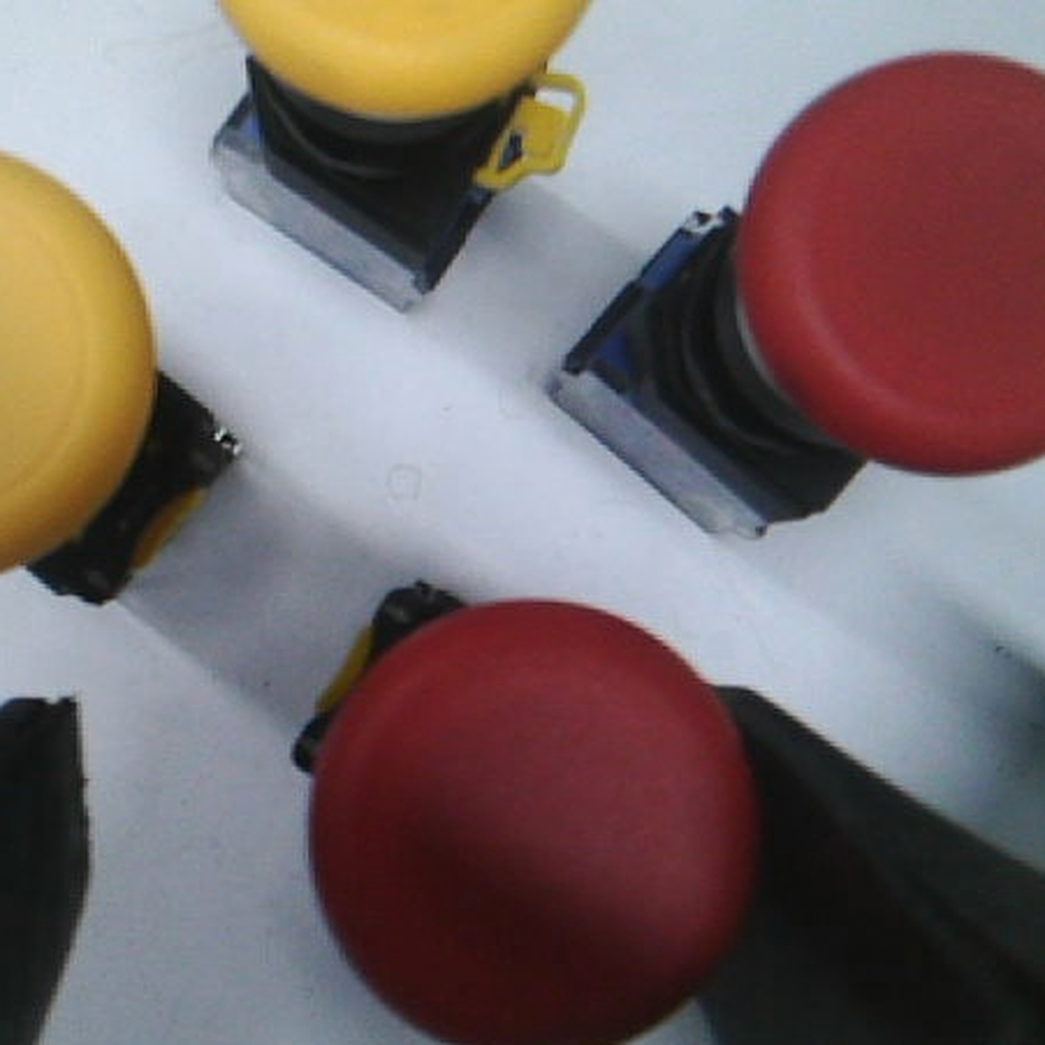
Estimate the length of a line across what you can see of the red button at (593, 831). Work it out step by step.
Actual size: about 3.7 cm
Edge pixels: (311, 831), (754, 831)
Apparent size = 754 - 311 = 443 px
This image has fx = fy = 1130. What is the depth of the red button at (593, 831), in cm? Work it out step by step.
Depth = focal length * actual size / apparent size = 1130 * 3.7 / 443 = 9.4 cm
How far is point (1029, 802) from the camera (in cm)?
17.3
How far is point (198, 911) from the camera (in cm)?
16.6
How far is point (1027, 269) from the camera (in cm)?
10.1
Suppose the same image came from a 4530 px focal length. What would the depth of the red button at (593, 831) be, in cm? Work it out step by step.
Depth = focal length * actual size / apparent size = 4530 * 3.7 / 443 = 37.8 cm
